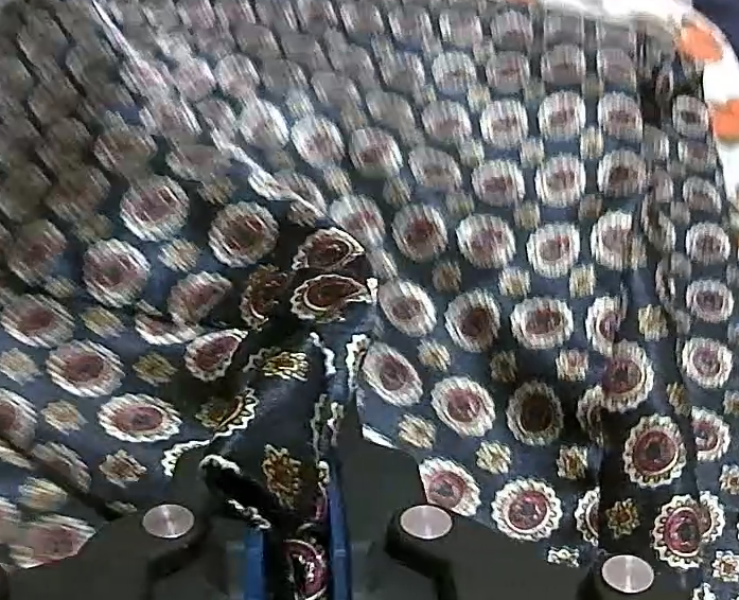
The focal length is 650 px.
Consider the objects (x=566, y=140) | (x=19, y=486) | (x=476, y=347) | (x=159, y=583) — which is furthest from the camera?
(x=566, y=140)

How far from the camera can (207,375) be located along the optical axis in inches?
6.18

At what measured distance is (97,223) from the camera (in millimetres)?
178

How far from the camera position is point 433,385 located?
0.519 feet

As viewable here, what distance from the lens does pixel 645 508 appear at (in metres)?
0.14

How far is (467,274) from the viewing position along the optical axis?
0.17 m

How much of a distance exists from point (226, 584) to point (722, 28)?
1042mm

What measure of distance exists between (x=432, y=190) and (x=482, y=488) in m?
0.09

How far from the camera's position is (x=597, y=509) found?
5.67 inches

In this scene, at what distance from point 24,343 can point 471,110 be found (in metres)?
0.15

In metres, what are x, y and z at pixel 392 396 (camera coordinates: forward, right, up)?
(0.154, 0.006, -0.023)

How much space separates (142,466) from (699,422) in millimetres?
140

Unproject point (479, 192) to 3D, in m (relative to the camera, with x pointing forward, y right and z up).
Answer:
(0.188, 0.032, 0.030)

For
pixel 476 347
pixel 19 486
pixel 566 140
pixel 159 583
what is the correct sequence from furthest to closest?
pixel 566 140 > pixel 476 347 > pixel 19 486 > pixel 159 583

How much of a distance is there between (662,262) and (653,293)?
0.049 feet

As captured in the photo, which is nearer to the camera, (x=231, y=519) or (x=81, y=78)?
(x=231, y=519)

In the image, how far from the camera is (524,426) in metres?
0.15

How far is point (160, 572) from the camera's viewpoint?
2.94 inches

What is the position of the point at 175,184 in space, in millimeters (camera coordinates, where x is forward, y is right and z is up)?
(180, -55, 32)

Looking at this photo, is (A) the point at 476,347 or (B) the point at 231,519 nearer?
(B) the point at 231,519

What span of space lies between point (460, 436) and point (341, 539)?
72 mm

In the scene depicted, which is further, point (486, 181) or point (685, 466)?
point (486, 181)

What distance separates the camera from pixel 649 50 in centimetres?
24.6
